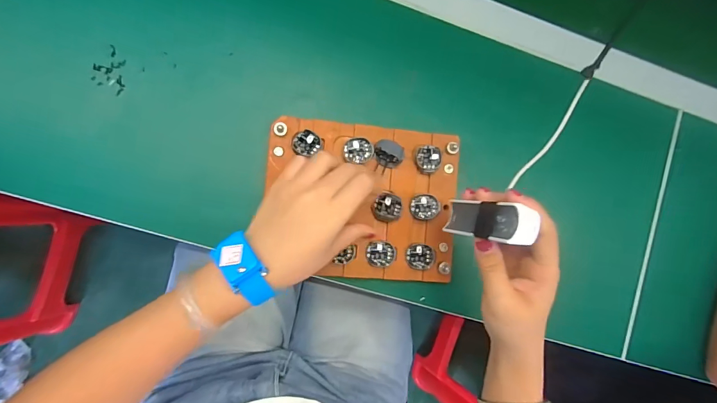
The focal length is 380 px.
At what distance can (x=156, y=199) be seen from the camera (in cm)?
38.7

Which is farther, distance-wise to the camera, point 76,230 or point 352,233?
point 76,230

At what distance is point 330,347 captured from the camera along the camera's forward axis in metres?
0.49

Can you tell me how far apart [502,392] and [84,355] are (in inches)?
12.41

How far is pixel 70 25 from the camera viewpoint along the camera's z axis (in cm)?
35.2

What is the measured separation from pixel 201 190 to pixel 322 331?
0.23 metres

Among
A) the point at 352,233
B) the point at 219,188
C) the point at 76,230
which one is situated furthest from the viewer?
the point at 76,230

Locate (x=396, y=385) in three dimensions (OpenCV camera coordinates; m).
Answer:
(0.049, 0.240, 0.501)

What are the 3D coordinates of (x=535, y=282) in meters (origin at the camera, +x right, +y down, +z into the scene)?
(0.131, 0.059, 0.283)

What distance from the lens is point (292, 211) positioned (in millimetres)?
290

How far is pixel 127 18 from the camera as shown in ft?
1.18

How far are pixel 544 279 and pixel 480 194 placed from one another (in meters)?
0.08

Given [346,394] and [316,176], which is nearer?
[316,176]

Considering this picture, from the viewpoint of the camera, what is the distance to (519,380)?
30.4 centimetres

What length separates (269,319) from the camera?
0.49 metres

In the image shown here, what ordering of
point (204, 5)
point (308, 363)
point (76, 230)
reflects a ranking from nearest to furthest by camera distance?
point (204, 5), point (308, 363), point (76, 230)

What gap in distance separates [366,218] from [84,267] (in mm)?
943

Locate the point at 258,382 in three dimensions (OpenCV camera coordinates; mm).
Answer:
(-108, 196, 414)

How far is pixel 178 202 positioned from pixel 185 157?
0.05 meters

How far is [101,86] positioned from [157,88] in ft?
0.16

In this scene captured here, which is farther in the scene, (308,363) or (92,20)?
(308,363)

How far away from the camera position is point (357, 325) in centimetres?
49.9

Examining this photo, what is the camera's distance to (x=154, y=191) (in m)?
0.39
